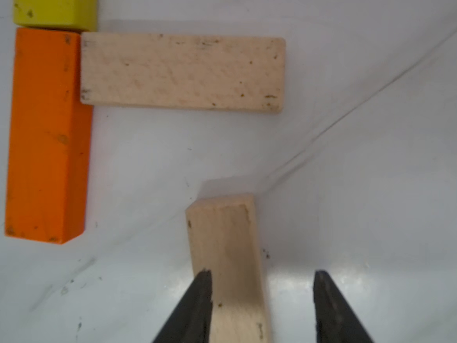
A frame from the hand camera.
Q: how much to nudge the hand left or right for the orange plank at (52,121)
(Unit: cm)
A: 9.3 centimetres left.
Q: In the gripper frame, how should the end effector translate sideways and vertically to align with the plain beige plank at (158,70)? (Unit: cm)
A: 4.4 centimetres left, 6.3 centimetres up.
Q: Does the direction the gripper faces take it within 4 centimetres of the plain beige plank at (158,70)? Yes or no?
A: No.
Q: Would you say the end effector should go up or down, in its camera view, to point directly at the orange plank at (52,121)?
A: Up.
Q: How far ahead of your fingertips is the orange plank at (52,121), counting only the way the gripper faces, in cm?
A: Approximately 4.3 centimetres.
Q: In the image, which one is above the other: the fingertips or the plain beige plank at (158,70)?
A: The plain beige plank at (158,70).
